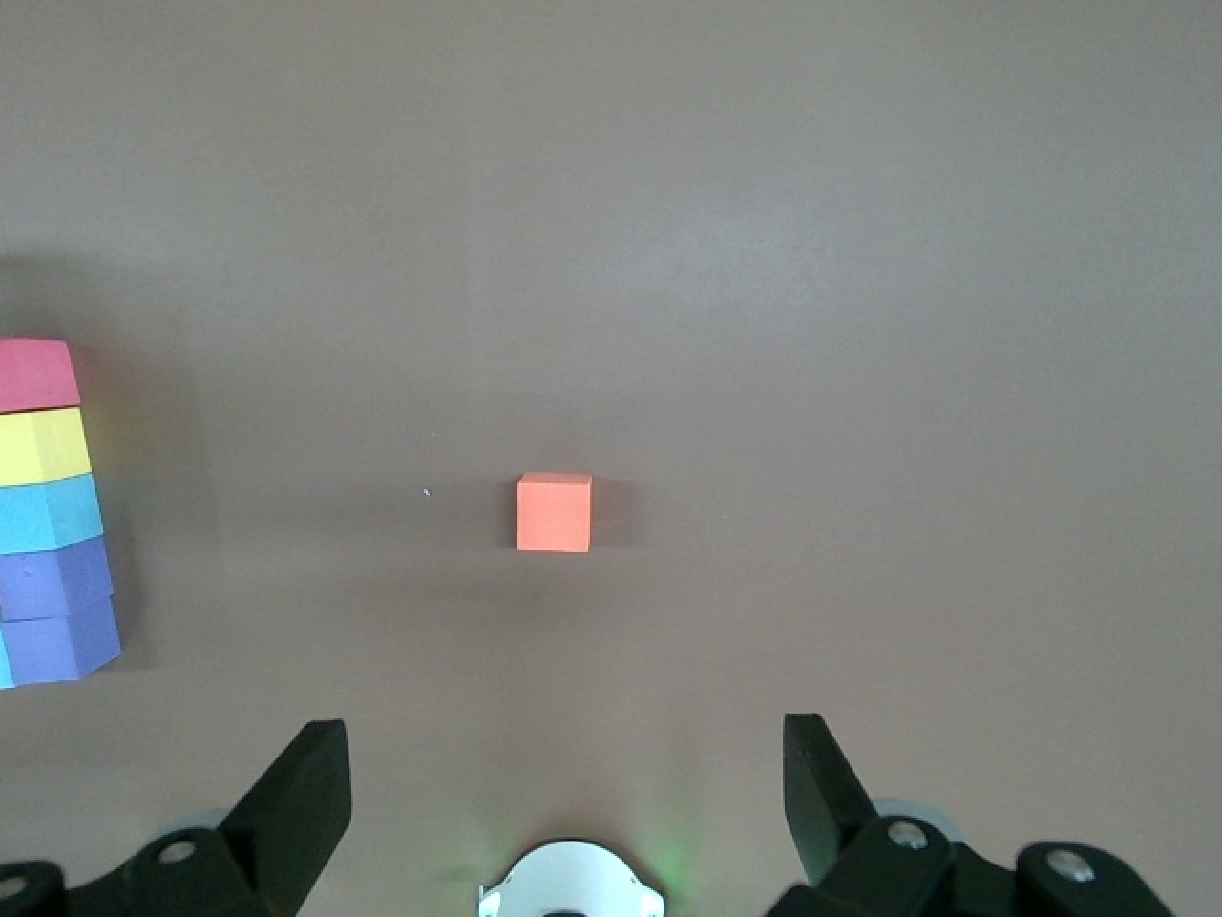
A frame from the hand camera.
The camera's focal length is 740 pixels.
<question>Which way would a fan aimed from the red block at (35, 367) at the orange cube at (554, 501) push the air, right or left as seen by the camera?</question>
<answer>right</answer>
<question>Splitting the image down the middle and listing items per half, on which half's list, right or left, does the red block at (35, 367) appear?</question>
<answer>left</answer>
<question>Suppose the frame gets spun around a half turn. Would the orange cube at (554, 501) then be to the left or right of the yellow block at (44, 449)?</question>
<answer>left</answer>
